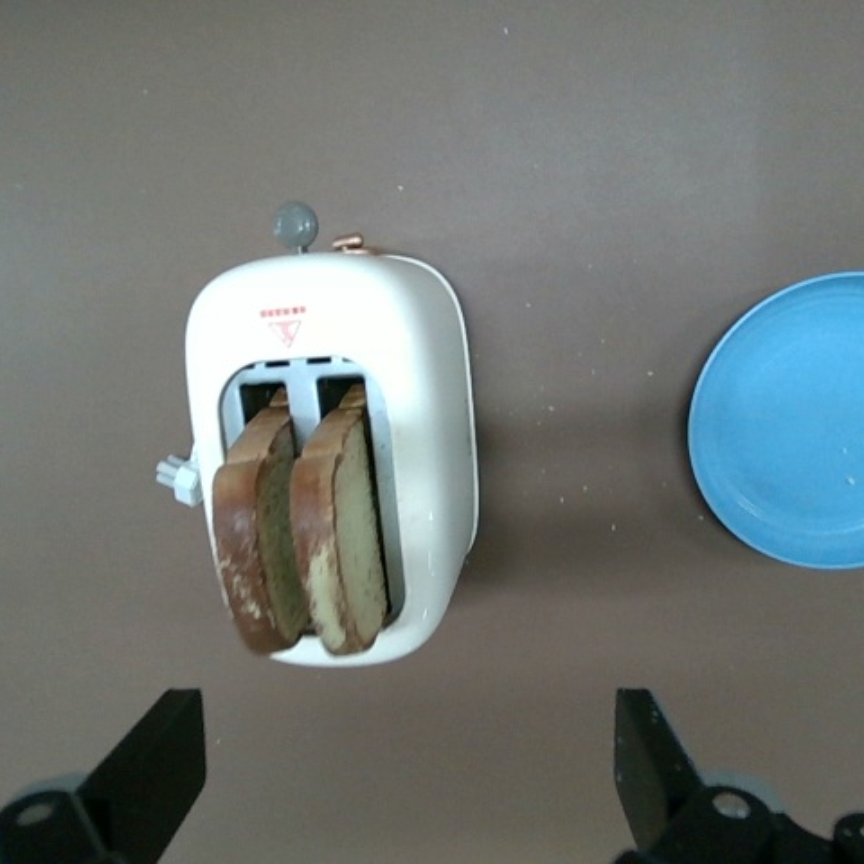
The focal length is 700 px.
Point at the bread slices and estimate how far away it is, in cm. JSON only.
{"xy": [303, 526], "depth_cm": 29.1}
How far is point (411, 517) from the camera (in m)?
0.36
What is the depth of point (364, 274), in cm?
34.3
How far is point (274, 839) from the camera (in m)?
0.60
